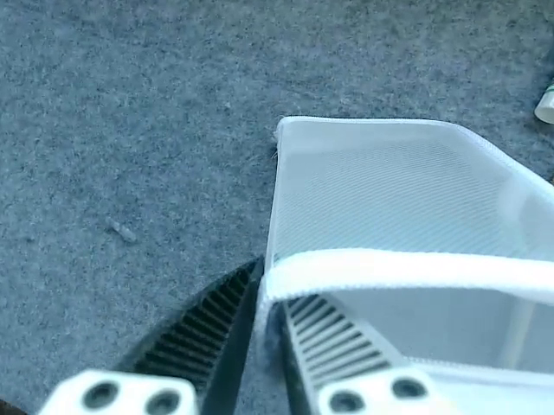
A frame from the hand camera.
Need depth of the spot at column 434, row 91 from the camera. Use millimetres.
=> Maybe 273 mm.
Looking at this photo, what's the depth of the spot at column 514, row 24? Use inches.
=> 10.7 in, roughly.
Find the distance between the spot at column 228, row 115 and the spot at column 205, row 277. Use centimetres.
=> Straight line: 12.2 cm.
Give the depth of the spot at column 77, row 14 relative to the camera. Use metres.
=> Maybe 0.330 m.
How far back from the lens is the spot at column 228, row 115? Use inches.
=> It's about 11.6 in away.
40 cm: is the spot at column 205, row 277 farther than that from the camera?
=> No
